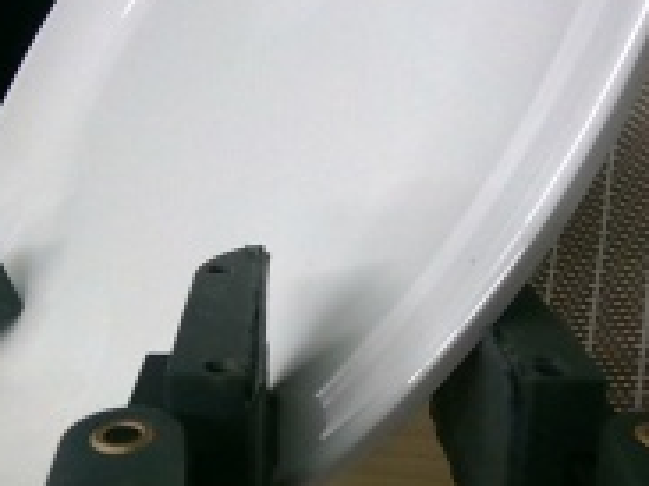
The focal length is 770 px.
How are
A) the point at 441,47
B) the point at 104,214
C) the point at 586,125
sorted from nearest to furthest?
the point at 586,125 < the point at 441,47 < the point at 104,214

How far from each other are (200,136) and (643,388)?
11.7cm

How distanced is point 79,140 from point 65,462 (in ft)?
0.556

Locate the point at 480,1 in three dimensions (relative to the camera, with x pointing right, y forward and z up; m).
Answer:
(0.024, 0.121, 0.037)

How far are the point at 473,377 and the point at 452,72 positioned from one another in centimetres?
5.6

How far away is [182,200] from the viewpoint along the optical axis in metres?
0.183

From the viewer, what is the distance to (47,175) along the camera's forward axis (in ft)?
0.713

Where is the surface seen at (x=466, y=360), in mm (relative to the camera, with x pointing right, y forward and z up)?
(15, 84, -13)

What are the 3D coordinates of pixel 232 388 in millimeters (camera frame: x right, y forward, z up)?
(-9, 71, -13)

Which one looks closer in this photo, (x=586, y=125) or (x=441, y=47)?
(x=586, y=125)

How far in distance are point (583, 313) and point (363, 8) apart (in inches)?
3.56

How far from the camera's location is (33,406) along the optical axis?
0.539ft

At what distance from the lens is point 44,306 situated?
192mm

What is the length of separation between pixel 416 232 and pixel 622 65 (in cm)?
3.9

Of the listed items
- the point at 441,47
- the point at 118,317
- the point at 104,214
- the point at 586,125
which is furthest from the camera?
the point at 104,214

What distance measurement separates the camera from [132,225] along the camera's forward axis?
0.190 meters

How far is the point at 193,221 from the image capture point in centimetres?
17.7

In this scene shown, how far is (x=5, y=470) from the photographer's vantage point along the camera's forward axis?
14.4 centimetres

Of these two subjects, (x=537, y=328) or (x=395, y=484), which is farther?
(x=395, y=484)

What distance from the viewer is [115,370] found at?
162 mm

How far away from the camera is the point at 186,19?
212mm

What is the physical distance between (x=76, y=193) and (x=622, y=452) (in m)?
0.173

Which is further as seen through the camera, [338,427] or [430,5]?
[430,5]
